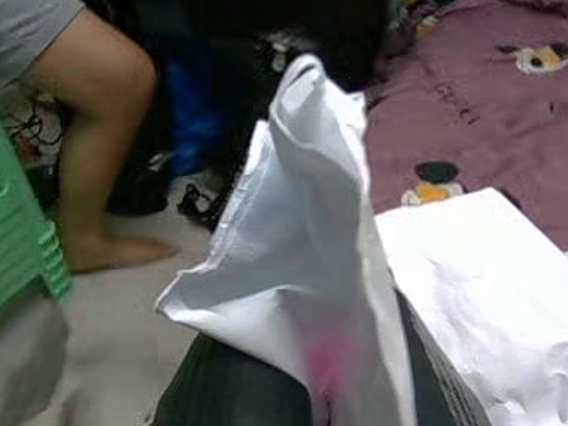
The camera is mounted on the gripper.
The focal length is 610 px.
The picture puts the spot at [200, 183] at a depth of 51.4 in.
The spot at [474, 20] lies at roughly 42.8 in from the camera.
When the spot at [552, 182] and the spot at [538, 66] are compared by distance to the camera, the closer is the spot at [552, 182].
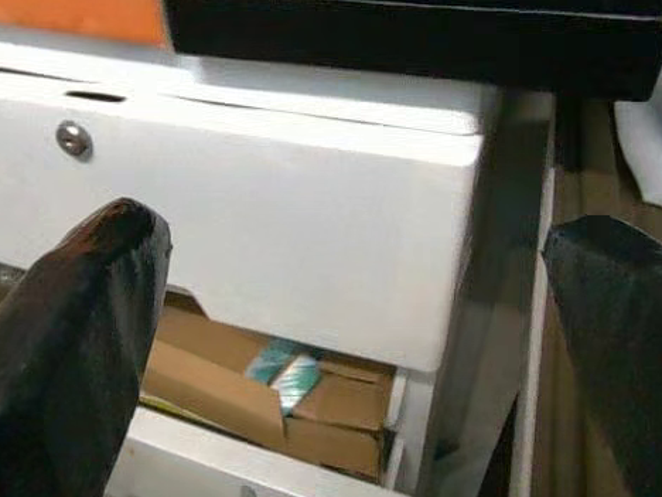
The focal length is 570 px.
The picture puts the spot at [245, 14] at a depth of 9.1 in.
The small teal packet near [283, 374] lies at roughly 17.6 in from the camera.
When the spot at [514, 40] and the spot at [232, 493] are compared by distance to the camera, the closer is the spot at [514, 40].
